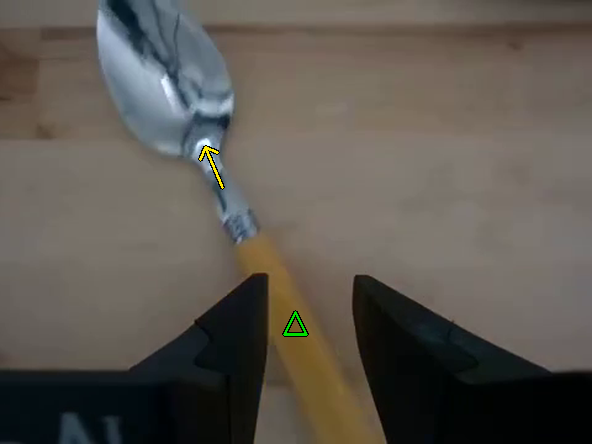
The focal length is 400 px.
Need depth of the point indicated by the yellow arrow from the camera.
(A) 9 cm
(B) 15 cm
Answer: (B)
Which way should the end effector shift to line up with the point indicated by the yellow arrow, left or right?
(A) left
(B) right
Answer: (A)
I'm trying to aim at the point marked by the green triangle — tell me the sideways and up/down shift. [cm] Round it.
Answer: left: 0 cm; down: 2 cm
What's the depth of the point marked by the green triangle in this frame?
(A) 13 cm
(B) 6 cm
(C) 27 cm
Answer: (A)
